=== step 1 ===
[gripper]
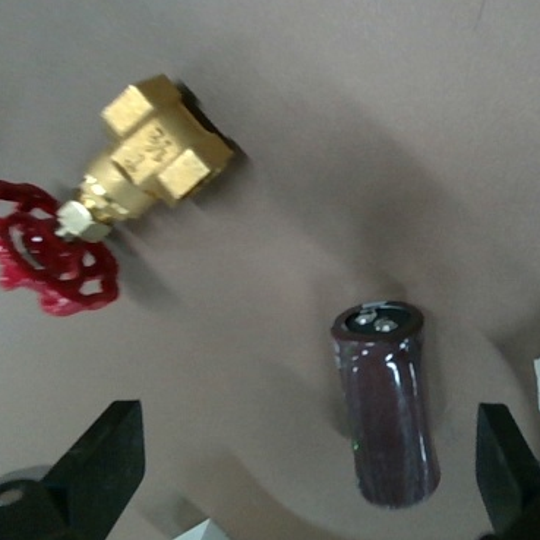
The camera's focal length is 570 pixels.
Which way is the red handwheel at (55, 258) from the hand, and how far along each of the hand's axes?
Left: 8.0 centimetres, up: 4.9 centimetres, forward: 1.5 centimetres.
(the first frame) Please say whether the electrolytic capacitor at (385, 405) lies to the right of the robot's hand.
Yes.
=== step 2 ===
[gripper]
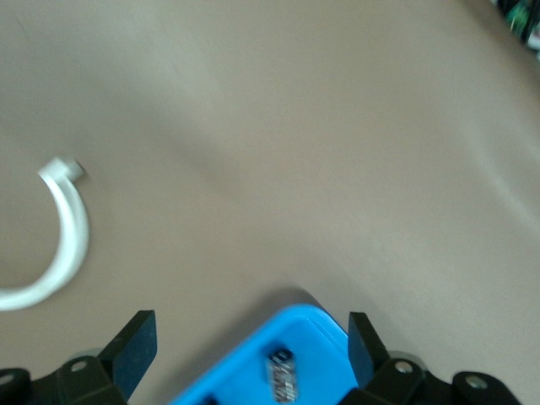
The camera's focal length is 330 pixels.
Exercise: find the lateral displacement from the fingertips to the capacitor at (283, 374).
Right: 2.1 centimetres.
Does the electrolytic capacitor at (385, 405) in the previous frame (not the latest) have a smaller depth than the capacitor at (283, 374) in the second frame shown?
Yes.
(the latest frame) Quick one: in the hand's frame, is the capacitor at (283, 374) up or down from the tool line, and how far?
Down: 12.3 centimetres.
